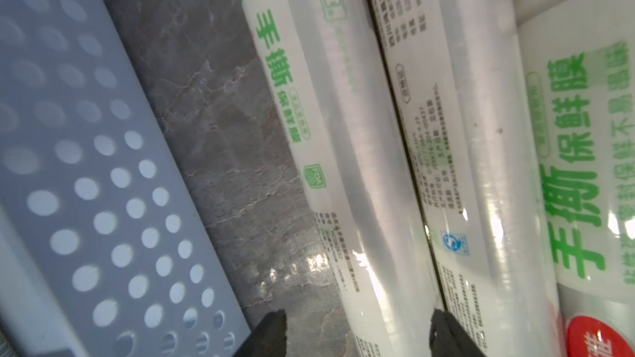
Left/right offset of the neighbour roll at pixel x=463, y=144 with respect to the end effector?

Approximately 3.7cm right.

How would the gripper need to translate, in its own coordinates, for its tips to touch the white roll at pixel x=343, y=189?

The fingertips need to go 0.5cm left, 3.6cm up and 2.8cm forward.

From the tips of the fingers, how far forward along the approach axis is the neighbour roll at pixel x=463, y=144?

Estimated 2.8cm.

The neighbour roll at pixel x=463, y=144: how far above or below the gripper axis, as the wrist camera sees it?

A correction of 5.3cm up.

